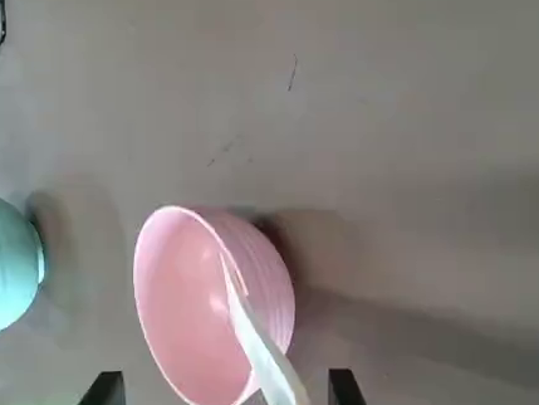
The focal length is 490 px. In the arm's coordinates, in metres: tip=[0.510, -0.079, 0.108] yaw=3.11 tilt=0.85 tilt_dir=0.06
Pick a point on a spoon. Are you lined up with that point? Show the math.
Spoon: pixel (284, 391)
Where the gripper would land if lowered vertically: (418, 296)
Gap right in the picture ≈ 0.004 m
Gap up in the picture ≈ -0.010 m
Picture right, in the arm's axes = (cos(yaw), sin(yaw)) = (cos(3.11), sin(3.11)) = (-1.000, 0.032)
Picture up, in the arm's axes = (-sin(yaw), cos(yaw)) = (-0.032, -1.000)
Move = gap right * picture right + gap up * picture up = 0.004 * (-1.000, 0.032) + (-0.010) * (-0.032, -1.000) = (-0.004, 0.010) m
Target = tip + move = (0.510, -0.079) + (-0.004, 0.010) = (0.506, -0.069) m
Length of the move = sqrt((-0.004)^2 + 0.010^2) = 0.011 m
Lined up (within 0.02 m)? 0.011 < 0.02, so yes
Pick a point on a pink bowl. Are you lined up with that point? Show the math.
Pink bowl: pixel (181, 294)
Where the gripper would land if lowered vertically: (418, 296)
Gap right in the picture ≈ -0.155 m
Gap up in the picture ≈ -0.033 m
Picture right, in the arm's axes = (cos(yaw), sin(yaw)) = (cos(3.11), sin(3.11)) = (-1.000, 0.032)
Picture up, in the arm's axes = (-sin(yaw), cos(yaw)) = (-0.032, -1.000)
Move = gap right * picture right + gap up * picture up = -0.155 * (-1.000, 0.032) + (-0.033) * (-0.032, -1.000) = (0.156, 0.028) m
Target = tip + move = (0.510, -0.079) + (0.156, 0.028) = (0.666, -0.051) m
Length of the move = sqrt(0.156^2 + 0.028^2) = 0.158 m
Lined up (within 0.02 m)? 0.158 >= 0.02, so no
